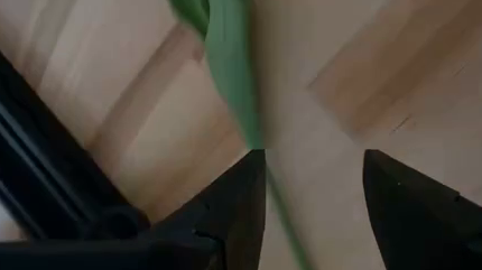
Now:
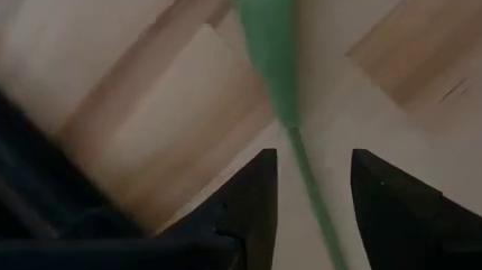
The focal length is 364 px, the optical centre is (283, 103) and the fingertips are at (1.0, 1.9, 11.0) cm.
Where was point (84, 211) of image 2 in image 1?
[107, 209]
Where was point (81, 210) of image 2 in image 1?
[104, 209]
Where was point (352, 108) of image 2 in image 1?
[313, 135]
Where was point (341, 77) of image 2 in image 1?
[302, 108]
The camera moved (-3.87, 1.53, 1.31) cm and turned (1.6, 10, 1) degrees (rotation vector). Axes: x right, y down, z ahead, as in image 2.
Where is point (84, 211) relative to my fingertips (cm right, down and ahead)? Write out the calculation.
Same point in image 1: (107, 209)
Lens distortion: small
With the camera's turn undone = (107, 209) rotated by (-1.6, -10, -1) degrees = (21, 237)
Shift in x = 21 - 84 = -63 px
Pixels from centre = 21 - 283 = -262 px
Depth = (focal length * move right - pixels from centre * move ahead) / shift = (364 * (-3.87) - (-262) * 1.31) / (-63) = (-1408.68 - (-343.22)) / (-63) = -1065.46 / (-63) = 16.9 cm
Right of the camera = (x - centre x) * depth / focal length = (84 - 283) * 16.9 / 364 = -9.2 cm
Down from the camera = (y - centre y) * depth / focal length = (211 - 103) * 16.9 / 364 = 5.0 cm
From the fingertips = (right, down, depth) - fingertips = (-9.2, 5.0, 16.9) - (1.0, 1.9, 11.0) = (-10.2, 3.1, 5.9) cm
Would closing now pinch that exact spot? no
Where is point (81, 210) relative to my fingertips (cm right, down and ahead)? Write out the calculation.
Same point in image 1: (104, 209)
Lens distortion: small
With the camera's turn undone = (104, 209) rotated by (-1.6, -10, -1) degrees = (17, 237)
Shift in x = 17 - 81 = -64 px
Pixels from centre = 17 - 283 = -266 px
Depth = (focal length * move right - pixels from centre * move ahead) / shift = (364 * (-3.87) - (-266) * 1.31) / (-64) = (-1408.68 - (-348.46)) / (-64) = -1060.22 / (-64) = 16.6 cm
Right of the camera = (x - centre x) * depth / focal length = (81 - 283) * 16.6 / 364 = -9.2 cm
Down from the camera = (y - centre y) * depth / focal length = (210 - 103) * 16.6 / 364 = 4.9 cm
From the fingertips = (right, down, depth) - fingertips = (-9.2, 4.9, 16.6) - (1.0, 1.9, 11.0) = (-10.2, 3.0, 5.6) cm
Would closing now pinch that exact spot? no
